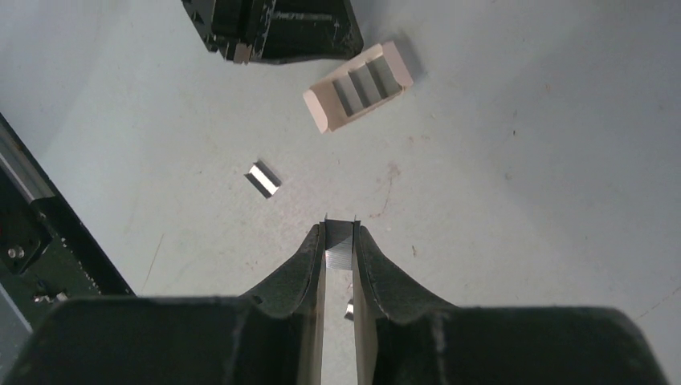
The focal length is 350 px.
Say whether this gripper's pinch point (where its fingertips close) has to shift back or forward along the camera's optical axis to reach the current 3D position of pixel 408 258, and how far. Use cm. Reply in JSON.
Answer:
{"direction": "forward", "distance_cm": 8.9}

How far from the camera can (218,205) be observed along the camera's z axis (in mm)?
280

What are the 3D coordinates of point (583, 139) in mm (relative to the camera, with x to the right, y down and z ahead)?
(136, -30, 195)

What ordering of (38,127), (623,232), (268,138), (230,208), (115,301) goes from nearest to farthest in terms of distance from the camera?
(115,301)
(623,232)
(268,138)
(230,208)
(38,127)

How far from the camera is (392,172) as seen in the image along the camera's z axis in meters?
0.23

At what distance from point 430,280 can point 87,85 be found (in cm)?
33.2

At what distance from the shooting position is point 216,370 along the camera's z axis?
1.15 inches

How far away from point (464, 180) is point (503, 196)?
0.081 feet

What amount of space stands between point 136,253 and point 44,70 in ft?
0.62

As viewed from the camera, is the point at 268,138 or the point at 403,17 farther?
the point at 268,138

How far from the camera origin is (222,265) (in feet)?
0.95

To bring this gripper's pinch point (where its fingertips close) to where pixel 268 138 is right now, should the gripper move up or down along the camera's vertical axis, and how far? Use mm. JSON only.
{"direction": "up", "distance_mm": 57}

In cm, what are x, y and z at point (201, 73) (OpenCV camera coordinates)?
(-10.9, -9.2, 26.4)

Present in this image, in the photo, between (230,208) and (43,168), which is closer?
(230,208)

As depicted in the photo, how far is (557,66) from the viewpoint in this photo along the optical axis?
0.19 m

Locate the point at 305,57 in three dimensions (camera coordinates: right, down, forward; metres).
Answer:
(-0.021, -0.073, 0.187)

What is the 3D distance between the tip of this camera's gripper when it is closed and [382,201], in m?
0.09

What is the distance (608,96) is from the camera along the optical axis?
188 mm

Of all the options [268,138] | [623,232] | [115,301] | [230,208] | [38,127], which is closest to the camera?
[115,301]

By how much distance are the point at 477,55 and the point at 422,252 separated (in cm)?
12.8

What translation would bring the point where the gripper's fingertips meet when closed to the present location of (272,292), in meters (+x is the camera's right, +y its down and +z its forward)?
(-0.014, 0.006, -0.071)

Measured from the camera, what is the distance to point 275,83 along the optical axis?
0.25 meters

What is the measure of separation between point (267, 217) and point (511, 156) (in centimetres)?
17.6

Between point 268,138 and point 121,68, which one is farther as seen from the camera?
point 121,68

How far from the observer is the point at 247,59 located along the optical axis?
150 mm

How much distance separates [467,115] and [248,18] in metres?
0.14

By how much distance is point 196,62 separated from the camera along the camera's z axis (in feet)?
0.87
